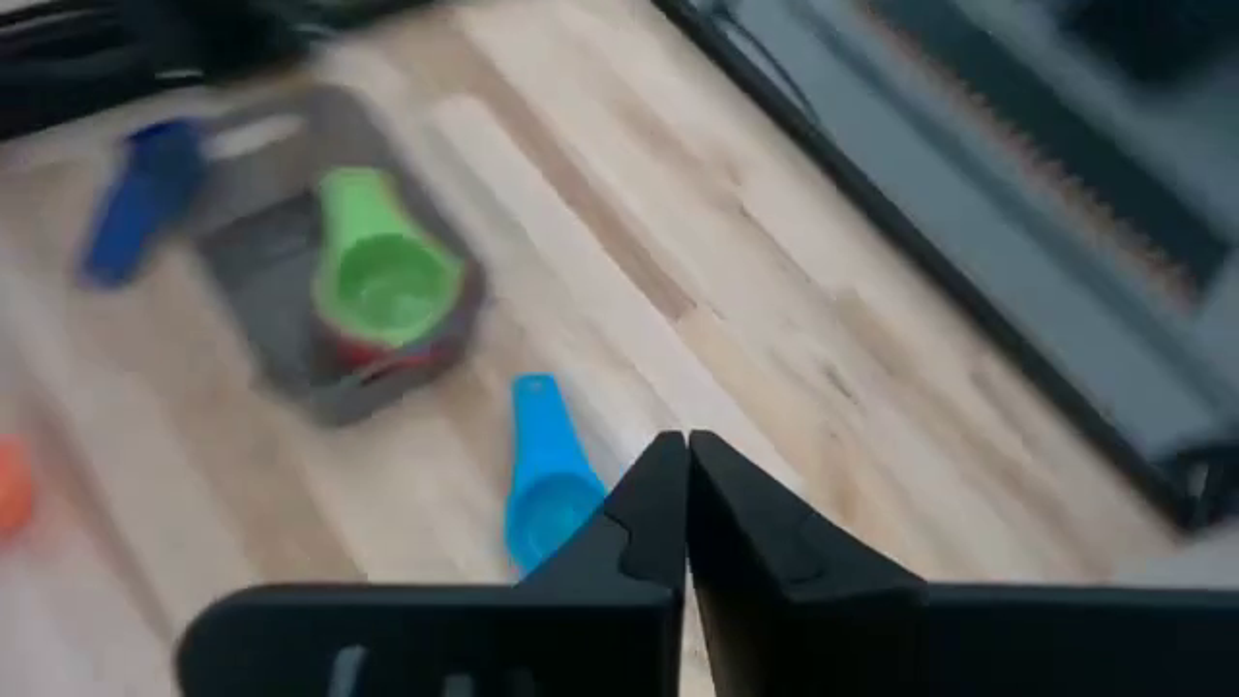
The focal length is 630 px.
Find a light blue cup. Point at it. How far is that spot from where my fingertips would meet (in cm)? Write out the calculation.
Where the fingertips would meet: pixel (688, 454), depth ≈ 10.9 cm
Light blue cup: pixel (556, 494), depth ≈ 37.3 cm
Ahead = object depth - fingertip depth = 37.3 - 10.9 = 26.4 cm
Right of the fingertips ≈ -5.3 cm
Down from the fingertips ≈ 6.9 cm
Distance = sqrt(ahead^2 + right^2 + down^2) = sqrt(26.4^2 + (-5.3)^2 + 6.9^2) = 27.8 cm
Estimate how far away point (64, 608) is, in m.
0.330
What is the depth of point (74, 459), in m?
0.362
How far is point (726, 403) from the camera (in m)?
0.461
